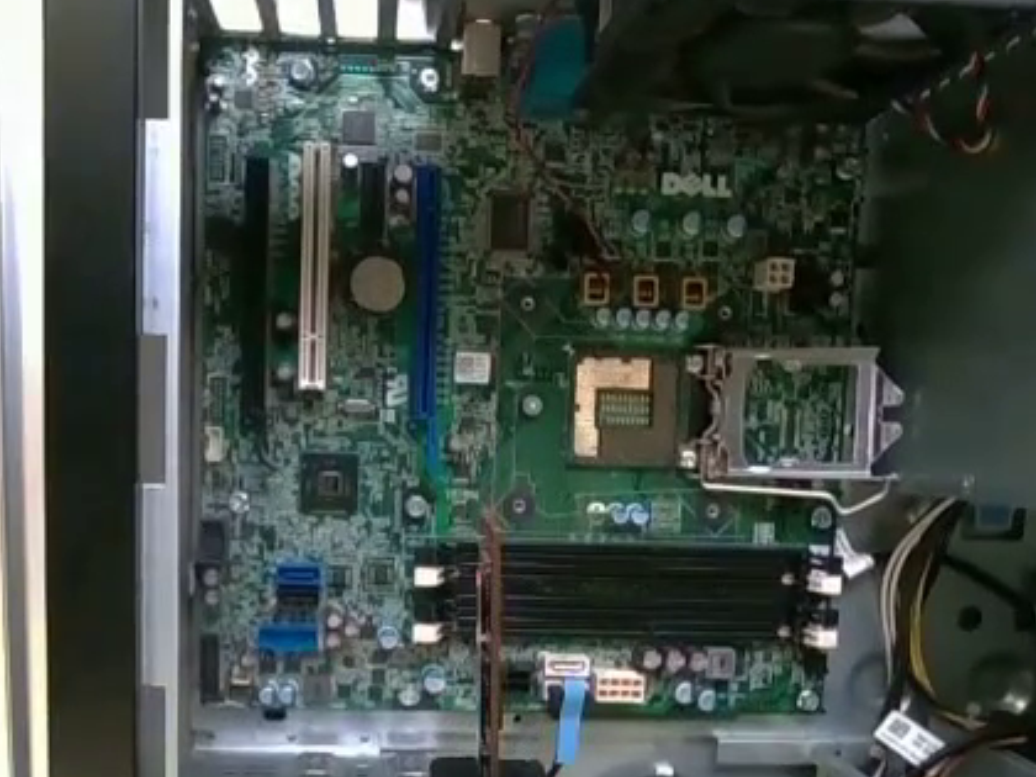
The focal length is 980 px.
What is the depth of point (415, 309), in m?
0.359
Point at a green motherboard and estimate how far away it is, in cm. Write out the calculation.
Position in the image: (474, 314)
Edge pixels: (511, 701), (533, 124)
Span in the image = √((533 - 511)² + (701 - 124)²) = 577 px
Physical span ≈ 21.4 cm
Depth = focal length × physical span / span in the image = 980 × 21.4 / 577 = 36.3 cm
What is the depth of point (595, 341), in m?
0.366
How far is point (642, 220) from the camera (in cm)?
35.4
